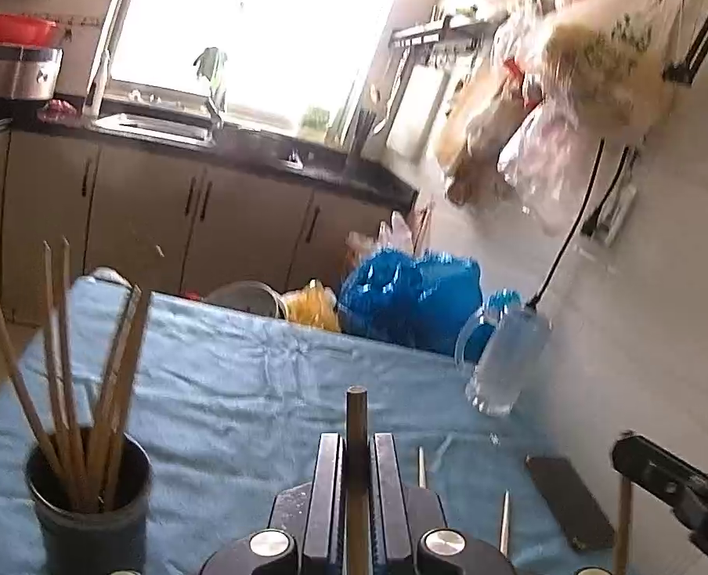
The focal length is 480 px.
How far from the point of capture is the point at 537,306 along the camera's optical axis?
0.929m

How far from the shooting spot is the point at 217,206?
1548mm

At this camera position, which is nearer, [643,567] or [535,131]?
[643,567]

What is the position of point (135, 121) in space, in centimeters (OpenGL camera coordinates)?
(-84.2, 65.8, -165.7)

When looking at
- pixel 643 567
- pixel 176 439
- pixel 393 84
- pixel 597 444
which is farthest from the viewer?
pixel 393 84

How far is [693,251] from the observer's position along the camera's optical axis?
0.591 metres

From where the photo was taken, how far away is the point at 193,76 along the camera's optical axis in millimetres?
1938

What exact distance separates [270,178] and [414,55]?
2.553ft

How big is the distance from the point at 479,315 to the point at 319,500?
63.3 centimetres

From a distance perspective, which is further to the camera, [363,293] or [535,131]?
[363,293]

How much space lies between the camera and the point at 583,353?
781 mm

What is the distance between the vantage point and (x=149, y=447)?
0.402 meters

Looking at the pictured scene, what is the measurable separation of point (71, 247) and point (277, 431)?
4.545 ft

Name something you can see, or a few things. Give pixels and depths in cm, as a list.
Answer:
- dark cup (92, 529): 21.5 cm
- blue tablecloth (237, 395): 52.6 cm

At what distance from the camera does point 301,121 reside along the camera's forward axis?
81.60 inches

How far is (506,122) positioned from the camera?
3.466 ft

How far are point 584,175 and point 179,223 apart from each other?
49.25 inches

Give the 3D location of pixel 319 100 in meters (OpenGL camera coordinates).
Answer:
(-0.159, 0.856, -2.085)
